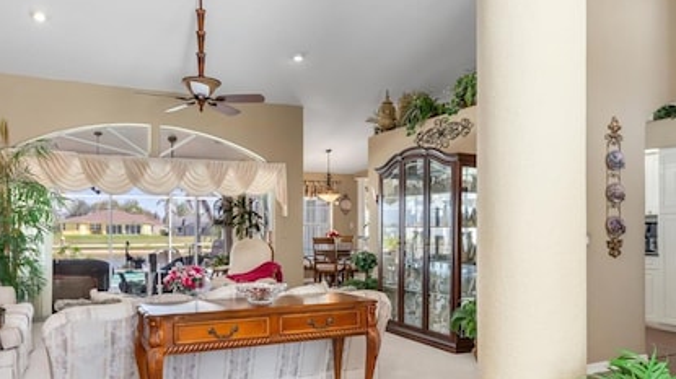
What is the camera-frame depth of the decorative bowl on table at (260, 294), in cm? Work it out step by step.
Edges: (236, 293), (285, 293)
Physical size parallel to the image plane ≈ 30.5 cm
Apparent size = 285 - 236 = 49 px
Focal length ≈ 550 px
Distance from the camera = focal length * physical size / apparent size = 550 * 30.5 / 49 = 342.3 cm
